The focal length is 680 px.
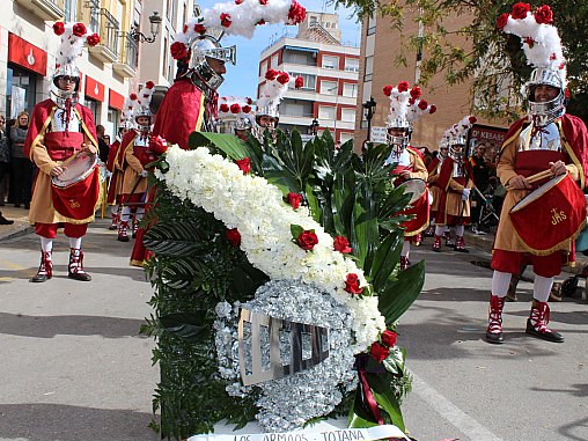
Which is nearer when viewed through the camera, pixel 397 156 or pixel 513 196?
pixel 513 196

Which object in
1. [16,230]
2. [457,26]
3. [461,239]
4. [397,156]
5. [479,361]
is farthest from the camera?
[457,26]

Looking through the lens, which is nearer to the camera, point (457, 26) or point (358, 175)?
point (358, 175)

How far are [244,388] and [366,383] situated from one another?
2.19 ft

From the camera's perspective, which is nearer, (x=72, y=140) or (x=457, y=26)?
(x=72, y=140)

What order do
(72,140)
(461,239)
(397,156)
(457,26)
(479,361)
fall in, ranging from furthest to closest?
(457,26) → (461,239) → (397,156) → (72,140) → (479,361)

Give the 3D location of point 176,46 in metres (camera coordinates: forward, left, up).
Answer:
(5.55, 0.95, 1.41)

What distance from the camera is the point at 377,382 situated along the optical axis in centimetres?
371

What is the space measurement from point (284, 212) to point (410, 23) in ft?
141

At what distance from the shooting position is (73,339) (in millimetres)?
5541

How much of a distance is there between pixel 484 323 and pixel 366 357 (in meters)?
3.82

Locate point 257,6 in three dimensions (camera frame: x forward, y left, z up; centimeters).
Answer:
(525, 28, 165)

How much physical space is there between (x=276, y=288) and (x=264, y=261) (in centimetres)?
16

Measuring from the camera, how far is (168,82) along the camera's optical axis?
42535 millimetres

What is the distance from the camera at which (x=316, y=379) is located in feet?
11.4

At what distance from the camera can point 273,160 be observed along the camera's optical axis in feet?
12.1

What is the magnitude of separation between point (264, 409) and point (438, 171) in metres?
12.2

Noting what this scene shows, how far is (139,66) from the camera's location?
38300 mm

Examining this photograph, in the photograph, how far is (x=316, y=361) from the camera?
136 inches

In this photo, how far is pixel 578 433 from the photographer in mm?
3978

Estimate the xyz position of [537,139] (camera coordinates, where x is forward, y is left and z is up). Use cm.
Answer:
(610, -221, 73)

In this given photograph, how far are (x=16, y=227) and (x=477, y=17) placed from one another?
10869mm

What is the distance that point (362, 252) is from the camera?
3698 millimetres
